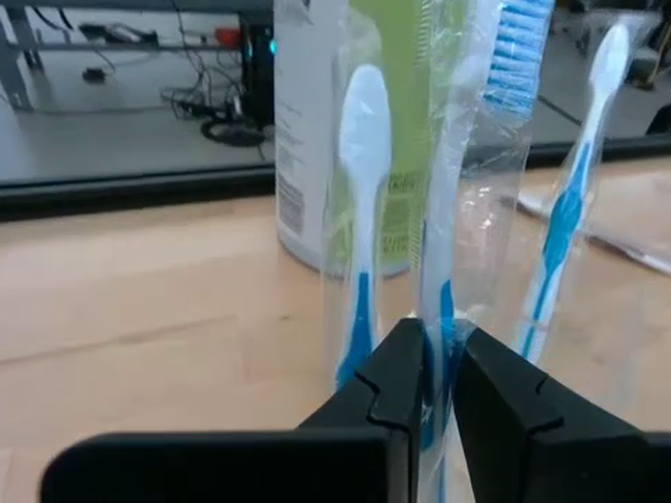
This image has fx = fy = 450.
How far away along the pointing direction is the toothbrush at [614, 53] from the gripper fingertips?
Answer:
113 millimeters
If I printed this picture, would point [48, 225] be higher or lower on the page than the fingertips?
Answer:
Higher
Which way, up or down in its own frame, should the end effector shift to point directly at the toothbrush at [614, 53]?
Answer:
Up
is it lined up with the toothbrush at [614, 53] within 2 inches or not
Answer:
Nope
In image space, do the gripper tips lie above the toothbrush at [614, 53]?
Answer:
Nope
